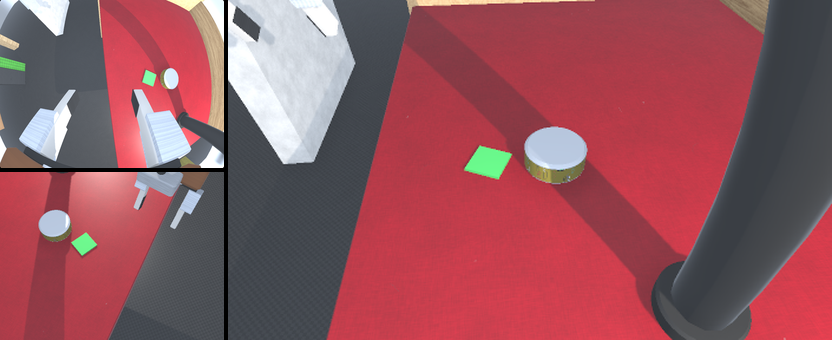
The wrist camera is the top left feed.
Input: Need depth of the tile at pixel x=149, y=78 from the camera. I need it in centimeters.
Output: Estimated at 31.0 cm.
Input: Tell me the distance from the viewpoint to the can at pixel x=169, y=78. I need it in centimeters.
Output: The can at pixel x=169, y=78 sits about 28.4 cm away.
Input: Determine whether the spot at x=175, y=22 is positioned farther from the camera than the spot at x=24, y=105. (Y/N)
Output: N.
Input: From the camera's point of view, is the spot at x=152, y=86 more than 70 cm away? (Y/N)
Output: N.
